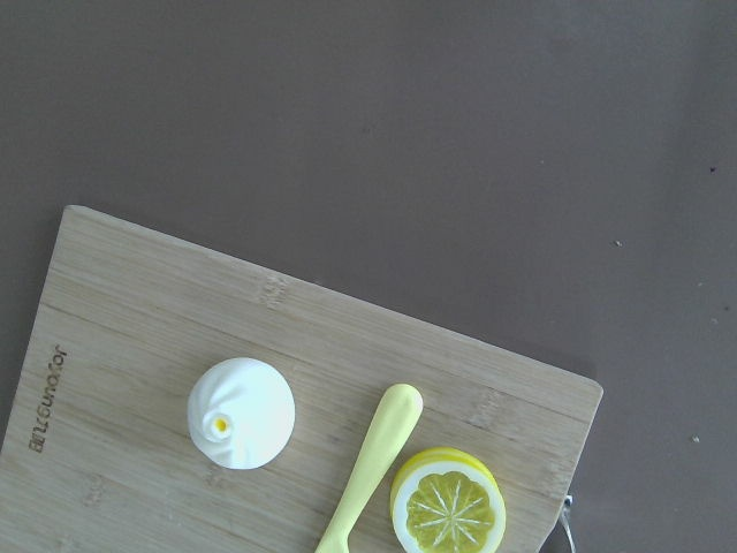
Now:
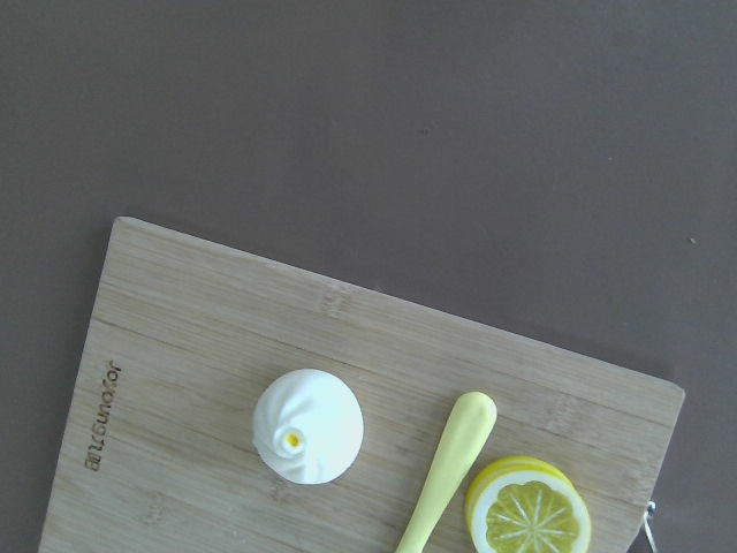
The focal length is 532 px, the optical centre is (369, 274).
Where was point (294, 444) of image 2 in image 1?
[222, 429]
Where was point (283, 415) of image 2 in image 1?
[213, 400]
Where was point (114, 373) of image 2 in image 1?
[60, 357]
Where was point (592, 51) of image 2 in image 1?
[526, 58]
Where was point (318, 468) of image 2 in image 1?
[245, 453]
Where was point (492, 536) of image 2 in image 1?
[412, 524]
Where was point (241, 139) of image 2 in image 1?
[191, 134]
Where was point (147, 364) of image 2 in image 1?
[92, 349]
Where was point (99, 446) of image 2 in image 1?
[43, 428]
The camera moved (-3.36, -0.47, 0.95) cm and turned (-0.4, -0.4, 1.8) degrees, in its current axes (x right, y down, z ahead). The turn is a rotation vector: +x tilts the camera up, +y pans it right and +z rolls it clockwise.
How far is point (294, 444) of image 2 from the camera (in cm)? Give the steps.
Match in image 1: (222, 429)
Lens distortion: small
Corrected for the turn = (222, 429) rotated by (0.4, 0.4, -1.8) degrees = (231, 429)
Parallax in x = 231 - 294 = -63 px
Pixels from centre = 231 - 369 = -138 px
Depth = (focal length · move right - pixels from centre · move ahead) / parallax = (532 · (-3.36) - (-138) · 0.95) / (-63) = (-1787.52 - (-131.1)) / (-63) = -1656.42 / (-63) = 26.3 cm
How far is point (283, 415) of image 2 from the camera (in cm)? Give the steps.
Match in image 1: (213, 400)
Lens distortion: small
Corrected for the turn = (213, 400) rotated by (0.4, 0.4, -1.8) degrees = (221, 401)
Parallax in x = 221 - 283 = -62 px
Pixels from centre = 221 - 369 = -148 px
Depth = (focal length · move right - pixels from centre · move ahead) / parallax = (532 · (-3.36) - (-148) · 0.95) / (-62) = (-1787.52 - (-140.6)) / (-62) = -1646.92 / (-62) = 26.6 cm
